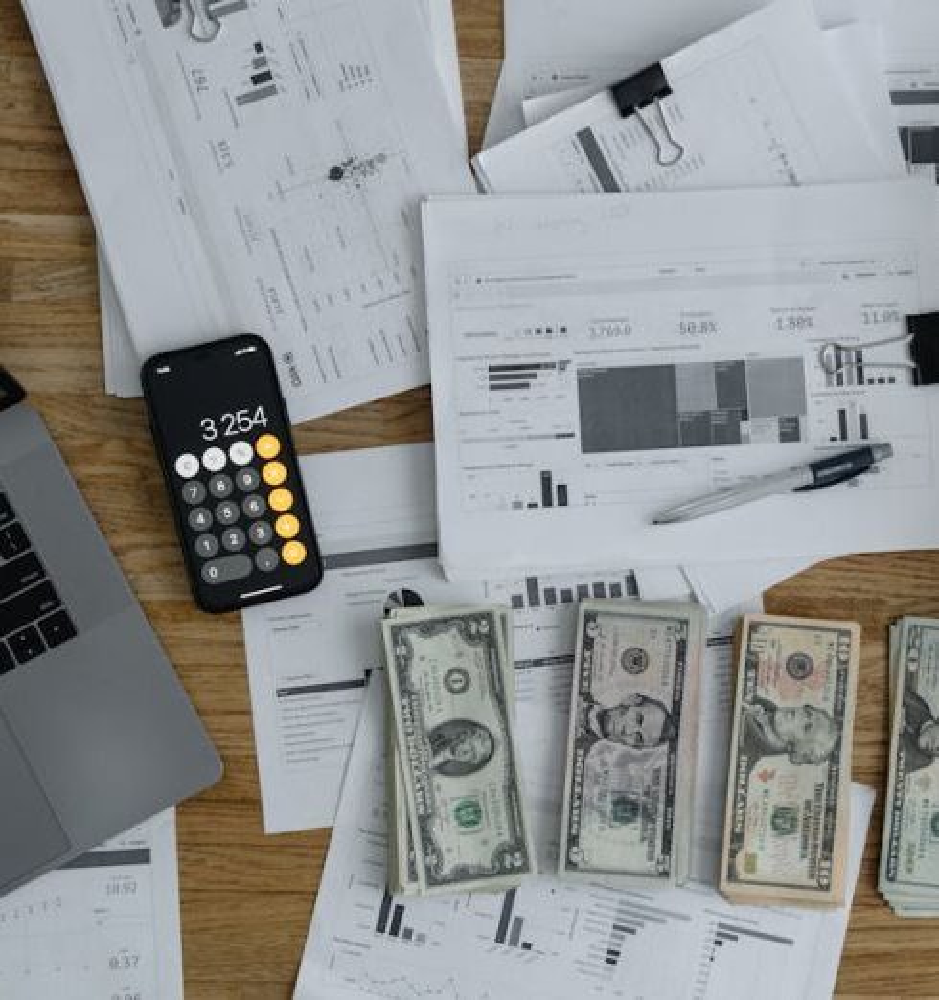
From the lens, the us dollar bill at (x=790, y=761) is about 1.140 metres away.
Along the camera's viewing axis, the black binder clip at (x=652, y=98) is 1.142 metres out.
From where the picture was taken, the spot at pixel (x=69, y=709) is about 1.109 metres away.
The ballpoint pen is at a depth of 1.135 metres.
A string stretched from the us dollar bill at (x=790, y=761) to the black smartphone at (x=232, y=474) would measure 0.348 metres.
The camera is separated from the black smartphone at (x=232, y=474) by 1.128 metres.
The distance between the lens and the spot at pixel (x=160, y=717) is 1.120 metres.
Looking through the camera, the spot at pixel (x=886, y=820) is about 1.142 metres away.
